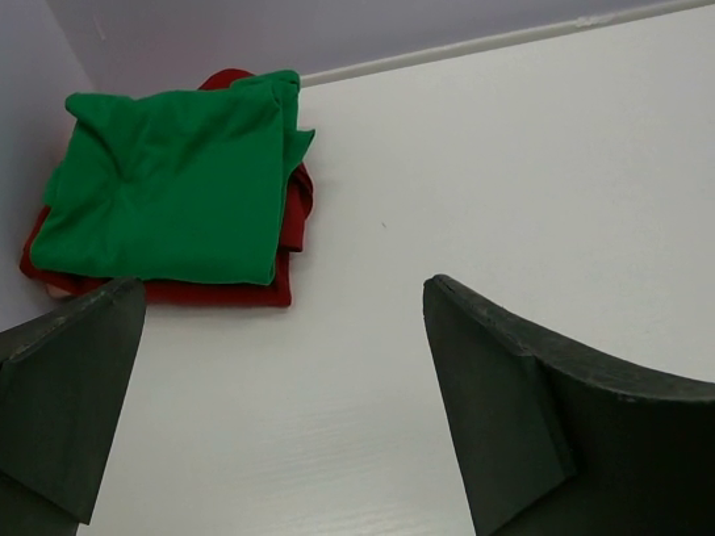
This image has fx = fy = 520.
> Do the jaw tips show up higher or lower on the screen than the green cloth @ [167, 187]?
The jaw tips are lower in the image.
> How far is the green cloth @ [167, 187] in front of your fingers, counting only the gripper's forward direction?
It's 21.9 centimetres.
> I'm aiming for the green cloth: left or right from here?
My answer: left.
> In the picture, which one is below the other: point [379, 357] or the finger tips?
Point [379, 357] appears below the finger tips in the picture.
